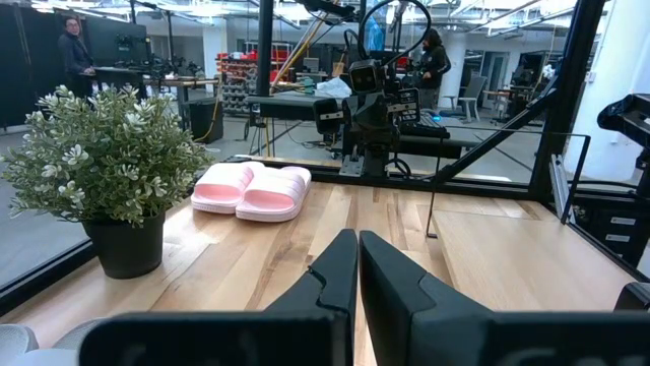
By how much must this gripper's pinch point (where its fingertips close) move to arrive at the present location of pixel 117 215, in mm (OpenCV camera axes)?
(-221, 10, 217)

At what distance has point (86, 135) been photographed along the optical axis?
11.87 inches

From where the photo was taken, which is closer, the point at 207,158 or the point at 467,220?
the point at 207,158

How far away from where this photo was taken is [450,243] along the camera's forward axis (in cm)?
50.4

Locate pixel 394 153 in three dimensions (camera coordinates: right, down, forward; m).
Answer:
(0.146, -0.072, 0.720)

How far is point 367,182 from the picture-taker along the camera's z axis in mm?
711

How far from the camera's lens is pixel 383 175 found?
71.8cm

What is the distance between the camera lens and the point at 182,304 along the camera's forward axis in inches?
13.89

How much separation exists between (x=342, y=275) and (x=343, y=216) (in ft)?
1.606

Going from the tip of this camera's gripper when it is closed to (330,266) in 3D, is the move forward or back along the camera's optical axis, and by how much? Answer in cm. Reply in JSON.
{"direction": "back", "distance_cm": 3.3}

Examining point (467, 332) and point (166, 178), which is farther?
point (166, 178)

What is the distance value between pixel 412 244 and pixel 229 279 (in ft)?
0.873

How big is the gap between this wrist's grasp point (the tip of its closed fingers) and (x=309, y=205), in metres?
0.483

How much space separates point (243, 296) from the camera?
0.369 m

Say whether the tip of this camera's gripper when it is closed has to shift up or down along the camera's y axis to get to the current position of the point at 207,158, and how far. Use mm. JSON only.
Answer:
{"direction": "up", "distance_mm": 52}

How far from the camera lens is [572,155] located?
63.6 cm

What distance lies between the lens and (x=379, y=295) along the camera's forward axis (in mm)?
78

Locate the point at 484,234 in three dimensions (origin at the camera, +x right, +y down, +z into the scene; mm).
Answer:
(257, 79, 535)

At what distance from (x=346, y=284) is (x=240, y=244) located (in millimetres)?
421

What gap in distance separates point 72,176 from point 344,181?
1.636ft

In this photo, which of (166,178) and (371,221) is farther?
(371,221)

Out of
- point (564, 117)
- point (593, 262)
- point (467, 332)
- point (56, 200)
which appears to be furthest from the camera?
point (564, 117)

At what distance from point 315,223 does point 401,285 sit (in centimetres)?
46.6

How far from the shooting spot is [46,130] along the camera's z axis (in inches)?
11.74

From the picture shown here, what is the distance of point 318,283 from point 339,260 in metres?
0.013

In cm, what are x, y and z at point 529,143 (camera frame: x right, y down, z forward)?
(45.4, -9.5, 73.3)

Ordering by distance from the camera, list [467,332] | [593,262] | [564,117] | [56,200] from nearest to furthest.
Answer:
1. [467,332]
2. [56,200]
3. [593,262]
4. [564,117]
